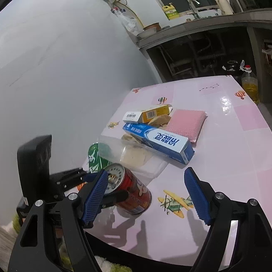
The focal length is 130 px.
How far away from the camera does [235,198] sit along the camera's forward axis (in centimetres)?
13.0

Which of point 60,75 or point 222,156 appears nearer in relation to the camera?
point 222,156

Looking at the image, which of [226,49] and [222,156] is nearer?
[222,156]

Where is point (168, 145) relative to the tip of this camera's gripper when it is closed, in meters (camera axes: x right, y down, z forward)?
(0.047, -0.023, 0.097)

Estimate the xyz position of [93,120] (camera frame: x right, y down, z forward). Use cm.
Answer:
(-18.7, -6.9, 54.0)

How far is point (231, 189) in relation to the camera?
144 millimetres

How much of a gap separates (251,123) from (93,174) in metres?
0.334

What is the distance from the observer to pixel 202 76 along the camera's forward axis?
3.873 ft

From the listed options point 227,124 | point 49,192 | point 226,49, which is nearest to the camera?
point 49,192

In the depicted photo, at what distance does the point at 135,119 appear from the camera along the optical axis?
12.26 inches

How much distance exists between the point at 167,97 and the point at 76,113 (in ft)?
1.187

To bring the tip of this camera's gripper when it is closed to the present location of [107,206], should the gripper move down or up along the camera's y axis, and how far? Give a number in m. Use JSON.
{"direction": "down", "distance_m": 0.047}

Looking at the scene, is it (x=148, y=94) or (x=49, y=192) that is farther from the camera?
(x=148, y=94)

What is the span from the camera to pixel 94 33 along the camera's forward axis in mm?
556

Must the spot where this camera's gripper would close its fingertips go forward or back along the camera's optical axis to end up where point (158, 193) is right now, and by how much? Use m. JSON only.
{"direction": "forward", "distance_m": 0.085}

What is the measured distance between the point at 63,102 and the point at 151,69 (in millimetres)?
918

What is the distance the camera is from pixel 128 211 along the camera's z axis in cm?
19.4

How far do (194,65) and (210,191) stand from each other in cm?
146.9

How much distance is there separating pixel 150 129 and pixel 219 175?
169mm

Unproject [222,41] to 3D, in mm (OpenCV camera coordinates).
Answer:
(792, -915, 762)

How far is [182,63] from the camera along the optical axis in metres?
1.256

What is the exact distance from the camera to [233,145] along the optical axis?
0.191m

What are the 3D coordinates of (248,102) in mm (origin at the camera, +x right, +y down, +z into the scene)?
(292, -92, 230)

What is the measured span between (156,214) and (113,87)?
2.119 feet

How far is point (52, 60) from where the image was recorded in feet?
1.254

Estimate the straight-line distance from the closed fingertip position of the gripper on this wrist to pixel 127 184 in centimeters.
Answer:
5.3

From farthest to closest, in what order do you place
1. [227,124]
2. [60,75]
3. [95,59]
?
[95,59]
[60,75]
[227,124]
